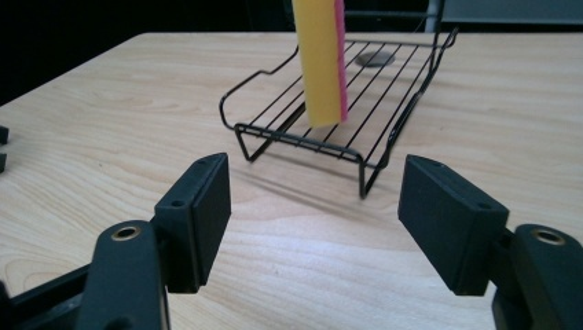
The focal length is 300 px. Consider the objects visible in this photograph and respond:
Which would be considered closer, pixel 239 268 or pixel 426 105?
pixel 239 268

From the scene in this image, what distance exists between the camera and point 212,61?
47.0 cm

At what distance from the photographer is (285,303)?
172 mm

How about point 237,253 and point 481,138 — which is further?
point 481,138

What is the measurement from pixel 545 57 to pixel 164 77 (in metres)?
0.483

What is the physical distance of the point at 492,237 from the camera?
71mm

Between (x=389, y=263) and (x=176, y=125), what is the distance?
0.271m

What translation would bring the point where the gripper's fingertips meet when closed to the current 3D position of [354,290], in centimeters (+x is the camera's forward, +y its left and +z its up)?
(5.8, -2.7, -6.6)

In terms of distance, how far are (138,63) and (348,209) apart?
19.01 inches

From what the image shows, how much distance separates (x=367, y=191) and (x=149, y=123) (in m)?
0.274

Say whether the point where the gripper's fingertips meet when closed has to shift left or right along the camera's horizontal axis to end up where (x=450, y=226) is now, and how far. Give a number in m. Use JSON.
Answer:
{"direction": "right", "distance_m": 0.033}

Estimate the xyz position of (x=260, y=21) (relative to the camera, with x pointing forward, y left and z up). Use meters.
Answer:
(1.459, 0.149, 0.703)

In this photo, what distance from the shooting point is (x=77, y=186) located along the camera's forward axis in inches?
11.48

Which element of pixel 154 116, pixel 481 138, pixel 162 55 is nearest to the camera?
pixel 481 138

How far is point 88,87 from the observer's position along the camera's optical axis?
483 mm

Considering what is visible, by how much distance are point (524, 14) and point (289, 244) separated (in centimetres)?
160.6

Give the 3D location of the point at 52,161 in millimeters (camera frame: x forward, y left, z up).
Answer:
(335, 269, 4)

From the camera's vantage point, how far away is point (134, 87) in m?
0.449

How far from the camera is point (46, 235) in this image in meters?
0.248

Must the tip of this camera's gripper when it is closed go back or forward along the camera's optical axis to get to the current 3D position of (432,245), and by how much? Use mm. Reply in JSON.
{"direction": "back", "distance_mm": 26}

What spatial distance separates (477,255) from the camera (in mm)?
73

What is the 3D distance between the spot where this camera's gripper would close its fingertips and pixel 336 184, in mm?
123

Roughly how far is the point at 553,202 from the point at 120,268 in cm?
24.0

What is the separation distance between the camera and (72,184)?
0.294 m

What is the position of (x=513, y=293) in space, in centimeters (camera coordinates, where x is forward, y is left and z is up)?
(6.5, -4.9, -2.8)

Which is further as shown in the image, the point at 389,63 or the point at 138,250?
the point at 389,63

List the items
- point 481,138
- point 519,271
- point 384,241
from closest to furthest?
point 519,271 < point 384,241 < point 481,138
